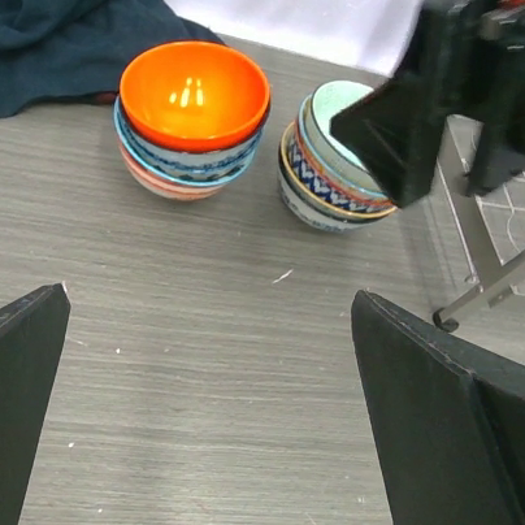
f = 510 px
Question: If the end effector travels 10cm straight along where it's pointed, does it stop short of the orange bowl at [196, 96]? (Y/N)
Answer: Y.

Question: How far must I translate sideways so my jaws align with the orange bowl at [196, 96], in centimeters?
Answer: left 1.4

